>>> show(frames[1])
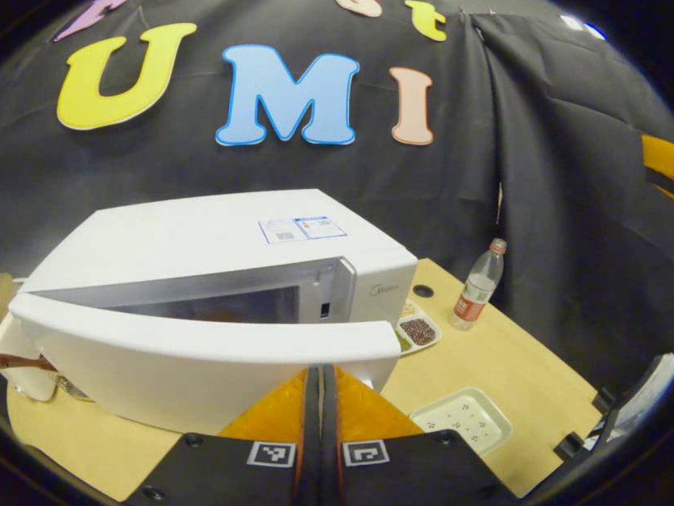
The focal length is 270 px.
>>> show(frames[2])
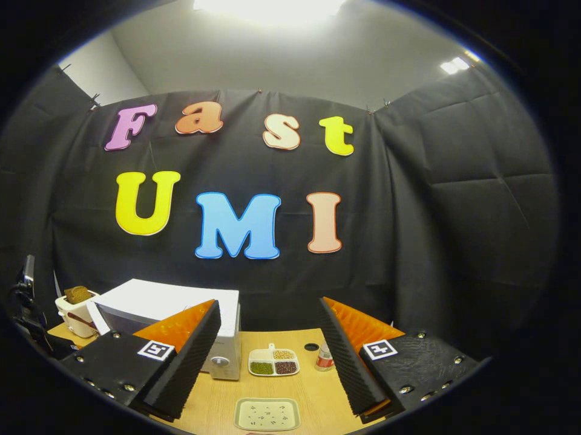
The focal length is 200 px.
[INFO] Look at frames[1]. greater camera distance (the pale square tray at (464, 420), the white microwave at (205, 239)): pale square tray
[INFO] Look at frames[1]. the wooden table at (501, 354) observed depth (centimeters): 43.9
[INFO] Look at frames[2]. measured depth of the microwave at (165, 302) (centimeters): 39.8
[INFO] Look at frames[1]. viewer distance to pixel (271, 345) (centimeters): 13.2
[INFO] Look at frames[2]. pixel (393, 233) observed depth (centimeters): 82.5
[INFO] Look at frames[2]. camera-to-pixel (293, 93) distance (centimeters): 94.6
